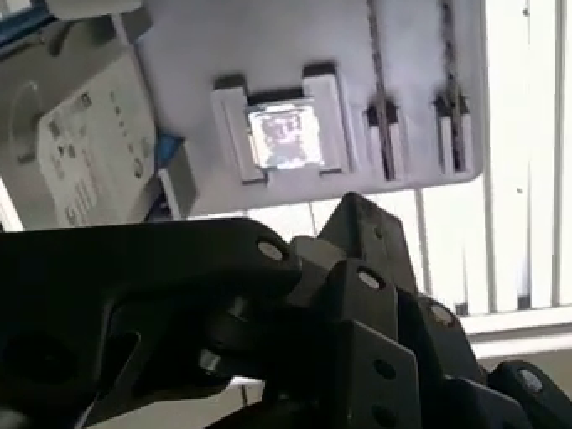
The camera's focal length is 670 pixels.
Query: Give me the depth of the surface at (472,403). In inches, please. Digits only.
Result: 3.5
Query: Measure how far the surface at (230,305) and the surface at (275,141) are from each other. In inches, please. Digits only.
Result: 9.9
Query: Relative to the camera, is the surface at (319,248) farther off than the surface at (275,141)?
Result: nope
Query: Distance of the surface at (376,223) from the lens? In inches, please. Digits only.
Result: 5.9
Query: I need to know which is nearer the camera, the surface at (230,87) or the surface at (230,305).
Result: surface at (230,305)
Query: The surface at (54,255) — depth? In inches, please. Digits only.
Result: 3.4
